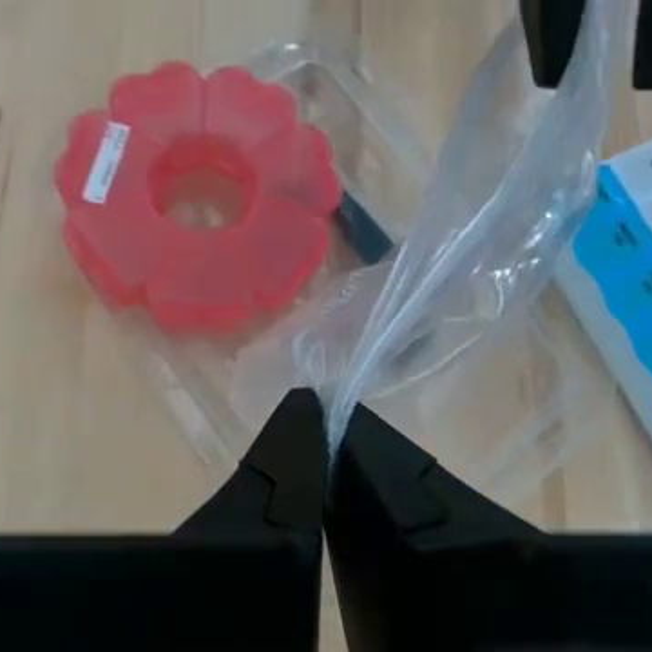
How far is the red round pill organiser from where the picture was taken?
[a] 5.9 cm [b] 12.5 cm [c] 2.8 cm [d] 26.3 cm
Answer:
[d]
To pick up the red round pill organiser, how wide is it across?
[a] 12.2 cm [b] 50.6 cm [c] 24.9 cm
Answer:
[a]
